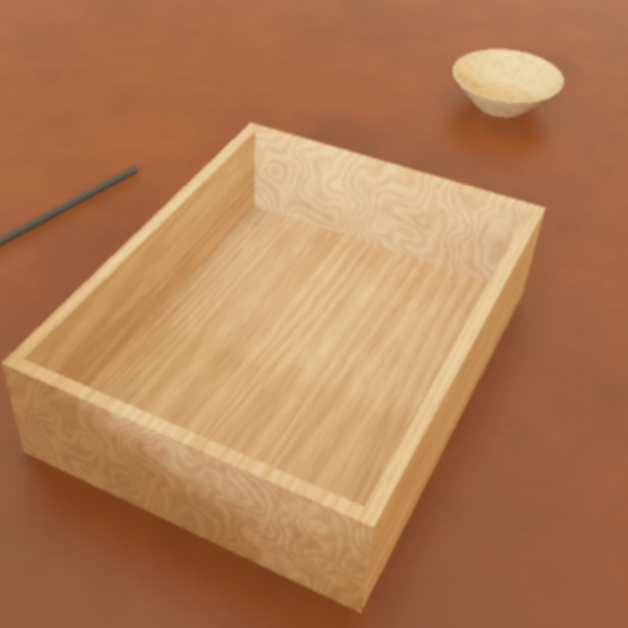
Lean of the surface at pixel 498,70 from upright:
42°
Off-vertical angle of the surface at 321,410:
90°
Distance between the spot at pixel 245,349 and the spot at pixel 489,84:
0.353 metres
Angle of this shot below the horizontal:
42°
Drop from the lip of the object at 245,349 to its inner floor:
0.057 metres
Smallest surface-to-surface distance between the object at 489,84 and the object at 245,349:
0.170 metres
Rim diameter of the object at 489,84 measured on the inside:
0.079 metres
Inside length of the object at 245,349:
0.226 metres
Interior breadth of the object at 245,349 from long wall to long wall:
0.172 metres
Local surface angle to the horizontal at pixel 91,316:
90°
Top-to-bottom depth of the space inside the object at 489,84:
0.019 metres
